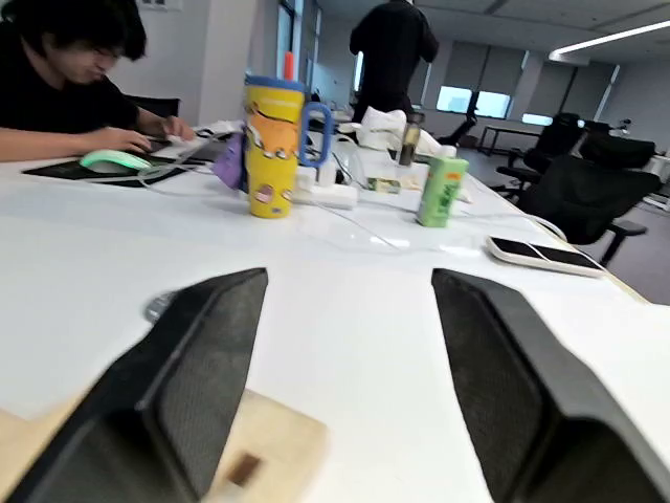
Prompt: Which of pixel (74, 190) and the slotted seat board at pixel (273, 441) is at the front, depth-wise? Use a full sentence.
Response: Between pixel (74, 190) and the slotted seat board at pixel (273, 441), the one that comes first in depth is the slotted seat board at pixel (273, 441).

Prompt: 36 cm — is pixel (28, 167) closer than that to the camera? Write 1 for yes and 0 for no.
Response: 0

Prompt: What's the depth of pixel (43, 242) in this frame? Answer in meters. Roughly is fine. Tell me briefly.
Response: Pixel (43, 242) is at a depth of 0.36 m.

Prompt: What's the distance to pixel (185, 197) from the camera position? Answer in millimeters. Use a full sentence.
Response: The estimated depth of pixel (185, 197) from the camera is 549 mm.

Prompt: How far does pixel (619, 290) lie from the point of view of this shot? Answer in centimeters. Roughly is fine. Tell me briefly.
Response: The distance from the camera to pixel (619, 290) is 40 cm.

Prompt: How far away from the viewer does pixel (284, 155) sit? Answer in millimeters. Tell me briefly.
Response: Pixel (284, 155) lies at roughly 466 mm from the camera.

